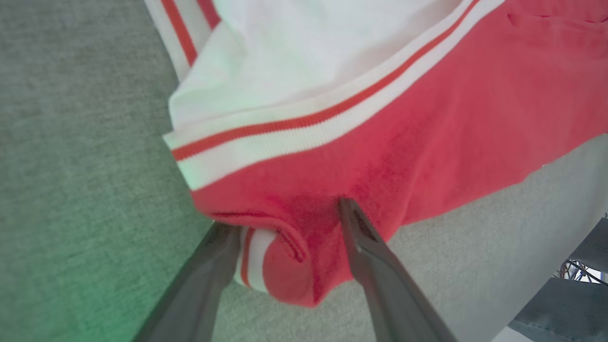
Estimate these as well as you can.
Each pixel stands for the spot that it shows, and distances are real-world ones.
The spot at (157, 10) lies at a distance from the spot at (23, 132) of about 2.2 inches.
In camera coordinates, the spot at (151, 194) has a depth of 3.3 inches.
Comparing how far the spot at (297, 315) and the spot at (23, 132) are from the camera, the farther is the spot at (297, 315).
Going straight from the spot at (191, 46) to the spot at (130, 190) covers 2.1 inches.
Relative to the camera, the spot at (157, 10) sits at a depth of 3.2 inches.
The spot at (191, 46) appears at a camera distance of 3.3 inches.
